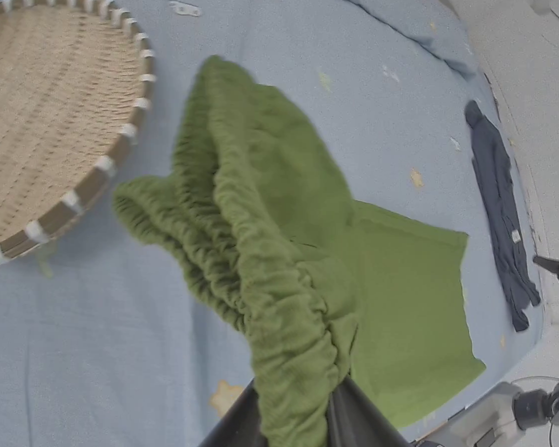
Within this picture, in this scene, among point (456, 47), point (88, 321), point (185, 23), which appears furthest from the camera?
point (456, 47)

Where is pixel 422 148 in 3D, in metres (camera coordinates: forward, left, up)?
(0.448, -0.274, 0.149)

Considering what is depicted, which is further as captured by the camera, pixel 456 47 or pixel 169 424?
pixel 456 47

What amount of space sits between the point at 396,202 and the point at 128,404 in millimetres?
414

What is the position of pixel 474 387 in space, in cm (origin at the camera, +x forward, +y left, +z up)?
(36.4, -37.7, -31.9)

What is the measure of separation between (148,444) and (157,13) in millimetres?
494

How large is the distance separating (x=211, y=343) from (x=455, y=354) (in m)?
0.358

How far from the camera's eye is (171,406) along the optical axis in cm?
19.1

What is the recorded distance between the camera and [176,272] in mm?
225

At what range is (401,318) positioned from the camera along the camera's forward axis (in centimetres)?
29.6

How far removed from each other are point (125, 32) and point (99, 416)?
349 millimetres

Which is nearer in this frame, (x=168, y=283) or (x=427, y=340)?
(x=168, y=283)

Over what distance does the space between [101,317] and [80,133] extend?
16.8cm

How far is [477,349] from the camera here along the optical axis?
388 millimetres

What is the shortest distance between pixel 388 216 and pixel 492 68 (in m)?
1.208

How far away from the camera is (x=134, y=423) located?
0.570ft

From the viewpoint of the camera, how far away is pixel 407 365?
272 mm

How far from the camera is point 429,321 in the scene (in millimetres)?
317

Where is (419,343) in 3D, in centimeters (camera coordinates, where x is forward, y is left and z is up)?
(29.5, -18.5, -16.0)

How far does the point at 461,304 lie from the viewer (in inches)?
14.29

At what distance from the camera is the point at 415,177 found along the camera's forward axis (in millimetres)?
412

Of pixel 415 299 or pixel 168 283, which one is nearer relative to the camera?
pixel 168 283

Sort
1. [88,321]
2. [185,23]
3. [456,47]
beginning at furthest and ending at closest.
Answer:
[456,47]
[185,23]
[88,321]
